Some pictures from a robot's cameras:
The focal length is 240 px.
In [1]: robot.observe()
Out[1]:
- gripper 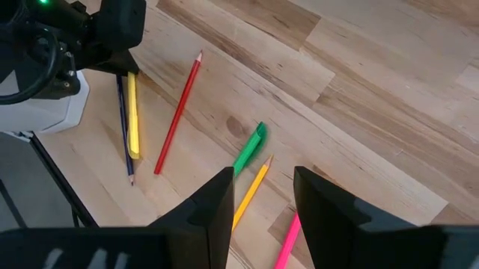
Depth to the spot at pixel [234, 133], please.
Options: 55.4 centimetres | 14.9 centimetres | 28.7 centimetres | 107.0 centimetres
28.7 centimetres
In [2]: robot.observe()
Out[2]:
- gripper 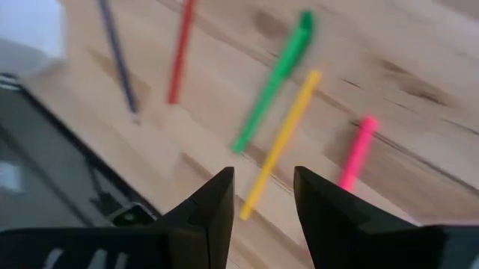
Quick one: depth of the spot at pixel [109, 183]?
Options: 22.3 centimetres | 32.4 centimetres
32.4 centimetres
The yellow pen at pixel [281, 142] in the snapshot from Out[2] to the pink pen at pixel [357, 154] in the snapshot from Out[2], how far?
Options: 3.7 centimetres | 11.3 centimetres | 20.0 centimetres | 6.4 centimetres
6.4 centimetres
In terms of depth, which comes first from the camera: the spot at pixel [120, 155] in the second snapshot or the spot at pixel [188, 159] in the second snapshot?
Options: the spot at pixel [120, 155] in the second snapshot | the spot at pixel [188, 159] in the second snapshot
the spot at pixel [188, 159] in the second snapshot
